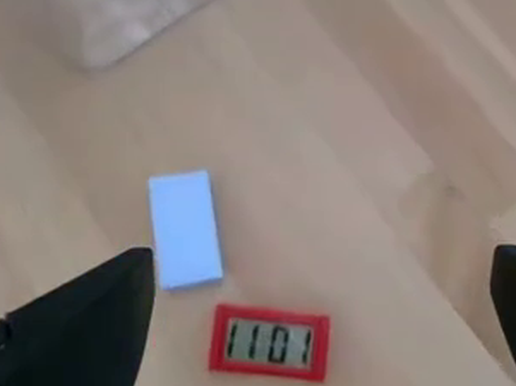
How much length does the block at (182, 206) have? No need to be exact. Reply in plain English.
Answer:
Roughly 6 centimeters.
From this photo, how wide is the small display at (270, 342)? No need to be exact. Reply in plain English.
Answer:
Roughly 3 centimeters.
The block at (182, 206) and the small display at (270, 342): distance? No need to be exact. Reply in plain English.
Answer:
Just about 9 centimeters.
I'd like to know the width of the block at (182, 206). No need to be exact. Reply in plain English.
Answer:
3 centimeters, roughly.
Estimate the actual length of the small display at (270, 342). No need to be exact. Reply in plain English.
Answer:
I'd put the small display at (270, 342) at 6 centimeters.
